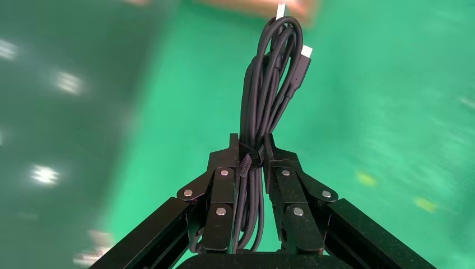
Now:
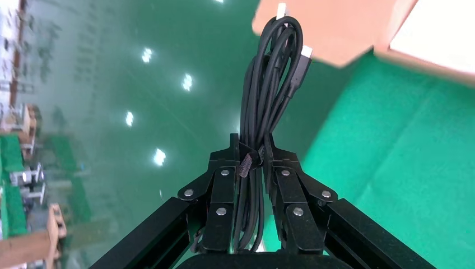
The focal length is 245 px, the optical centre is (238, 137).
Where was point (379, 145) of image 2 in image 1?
[207, 112]
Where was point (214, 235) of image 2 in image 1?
on the gripper
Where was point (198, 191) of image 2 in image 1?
on the gripper
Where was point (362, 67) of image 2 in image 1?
[179, 28]
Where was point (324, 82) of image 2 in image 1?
[146, 51]
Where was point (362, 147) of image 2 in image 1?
[193, 118]
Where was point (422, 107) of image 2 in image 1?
[237, 65]
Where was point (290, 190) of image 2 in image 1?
on the gripper
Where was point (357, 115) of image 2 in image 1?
[183, 82]
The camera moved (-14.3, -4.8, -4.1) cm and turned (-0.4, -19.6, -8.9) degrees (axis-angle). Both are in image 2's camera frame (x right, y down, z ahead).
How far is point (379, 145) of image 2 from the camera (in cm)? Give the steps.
Same point in image 1: (207, 112)
Lens distortion: small
Corrected for the turn = (207, 112) rotated by (0.4, 19.6, 8.9) degrees = (296, 112)
Parallax in x = 296 - 379 = -83 px
Pixels from centre = 296 - 238 = 58 px
Depth = (focal length · move right - pixels from centre · move ahead) / parallax = (245 · (-14.3) - 58 · (-4.1)) / (-83) = (-3503.5 - (-237.8)) / (-83) = -3265.7 / (-83) = 39.3 cm
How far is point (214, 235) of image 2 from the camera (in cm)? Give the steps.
Same point in image 1: it moves with the camera, so can't triangulate
Depth ≈ 8.4 cm
